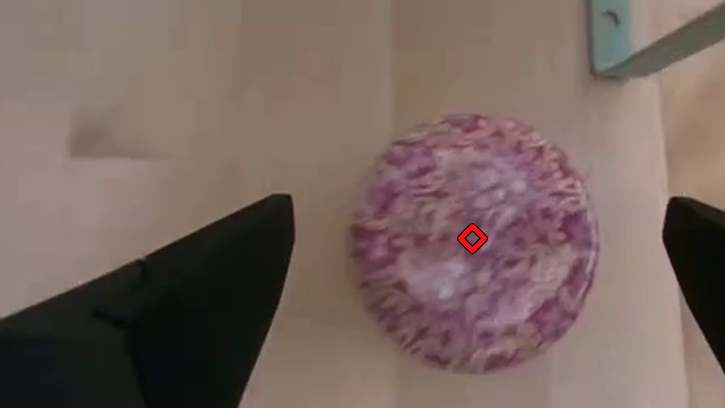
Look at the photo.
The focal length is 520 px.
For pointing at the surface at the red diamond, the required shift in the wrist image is down.
